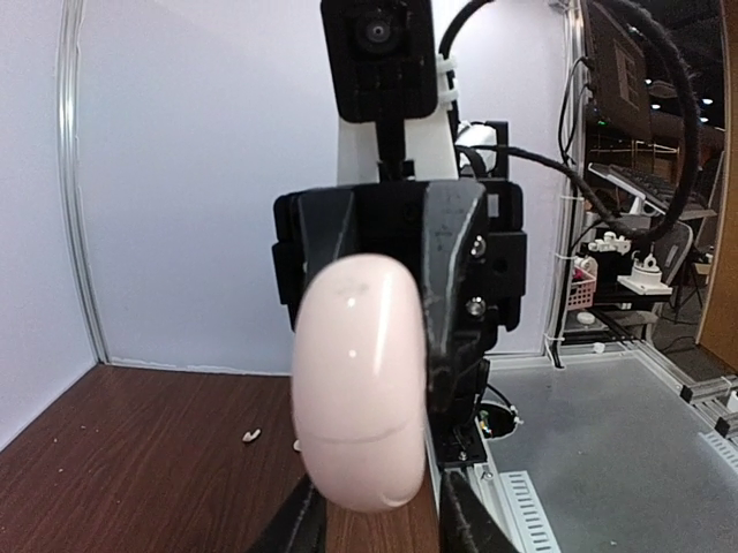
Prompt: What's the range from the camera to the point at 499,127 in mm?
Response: 440 millimeters

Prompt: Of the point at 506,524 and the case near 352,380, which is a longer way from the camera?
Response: the point at 506,524

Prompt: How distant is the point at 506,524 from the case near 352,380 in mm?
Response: 439 millimeters

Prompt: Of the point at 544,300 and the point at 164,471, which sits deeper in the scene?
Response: the point at 544,300

